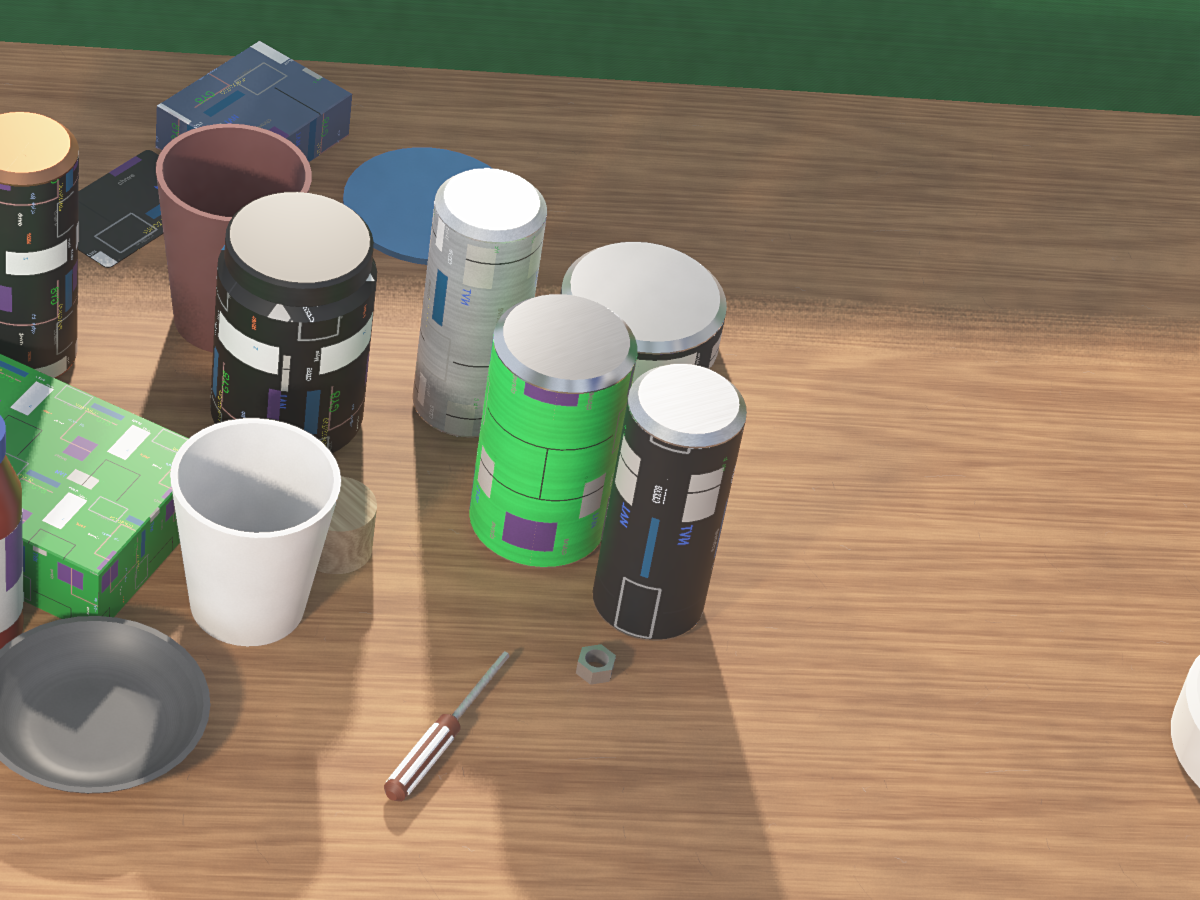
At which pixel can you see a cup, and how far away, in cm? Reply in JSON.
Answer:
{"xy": [253, 497], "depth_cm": 136.0}

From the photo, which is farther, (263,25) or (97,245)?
(263,25)

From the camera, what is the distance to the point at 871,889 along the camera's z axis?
4.244 ft

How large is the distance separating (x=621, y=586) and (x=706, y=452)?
9.7cm

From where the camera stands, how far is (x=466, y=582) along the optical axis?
1395mm

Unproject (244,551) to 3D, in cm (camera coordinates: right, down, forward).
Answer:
(-15.5, 4.4, 129.2)

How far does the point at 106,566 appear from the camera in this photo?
131.8cm

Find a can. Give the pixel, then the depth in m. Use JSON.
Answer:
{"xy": [473, 289], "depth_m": 1.394}

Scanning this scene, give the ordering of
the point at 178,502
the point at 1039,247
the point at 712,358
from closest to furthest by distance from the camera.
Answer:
1. the point at 178,502
2. the point at 712,358
3. the point at 1039,247

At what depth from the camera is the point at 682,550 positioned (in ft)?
4.388

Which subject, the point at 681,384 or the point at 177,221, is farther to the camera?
the point at 177,221

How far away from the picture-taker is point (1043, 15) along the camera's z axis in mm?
1948

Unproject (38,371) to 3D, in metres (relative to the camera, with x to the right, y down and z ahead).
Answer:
(-0.266, -0.037, 1.401)

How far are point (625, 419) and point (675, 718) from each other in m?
0.143

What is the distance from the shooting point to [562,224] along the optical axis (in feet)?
5.232

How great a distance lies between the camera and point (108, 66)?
1.643 meters

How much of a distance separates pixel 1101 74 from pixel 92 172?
0.739m

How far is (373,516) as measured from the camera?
4.522ft

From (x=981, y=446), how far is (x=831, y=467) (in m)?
0.083
